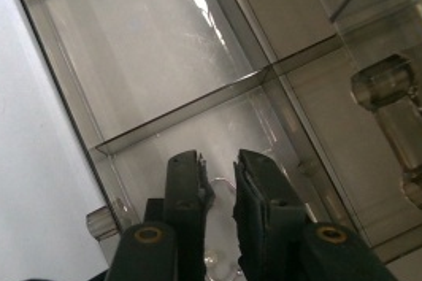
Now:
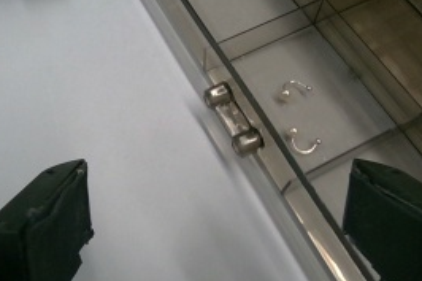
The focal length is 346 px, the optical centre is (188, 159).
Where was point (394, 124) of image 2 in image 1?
hidden
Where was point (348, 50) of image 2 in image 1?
[304, 127]
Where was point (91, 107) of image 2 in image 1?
out of view
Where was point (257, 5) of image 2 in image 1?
[189, 46]
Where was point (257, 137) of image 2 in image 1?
out of view
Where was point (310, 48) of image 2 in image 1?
[252, 122]
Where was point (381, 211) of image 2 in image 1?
on the gripper
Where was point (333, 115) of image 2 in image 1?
hidden
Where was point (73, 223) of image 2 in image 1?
on the gripper
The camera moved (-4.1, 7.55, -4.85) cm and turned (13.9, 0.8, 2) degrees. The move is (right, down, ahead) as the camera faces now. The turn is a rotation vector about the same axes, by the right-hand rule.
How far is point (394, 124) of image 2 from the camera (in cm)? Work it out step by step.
Same point in image 1: hidden, so can't triangulate
Depth by eye ≈ 16.3 cm
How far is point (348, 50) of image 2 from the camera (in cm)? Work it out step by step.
Same point in image 1: (304, 127)
Lens distortion: small
Without the rotation = (304, 127) rotated by (-13.9, -0.8, -2) degrees = (300, 207)
Shift in y = 207 - 50 = 157 px
Pixels from centre = 207 - 159 = 48 px
Depth = (focal length × move down - pixels from centre × move ahead) / shift = (346 × 7.55 - 48 × (-4.85)) / 157 = (2612.3 - (-232.8)) / 157 = 2845.1 / 157 = 18.1 cm
